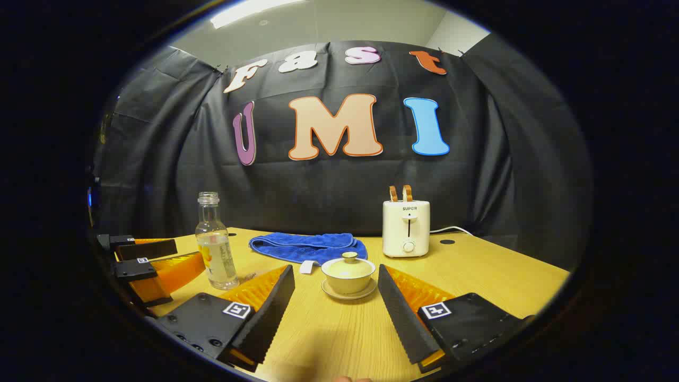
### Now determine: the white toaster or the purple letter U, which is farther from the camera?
Farther: the purple letter U

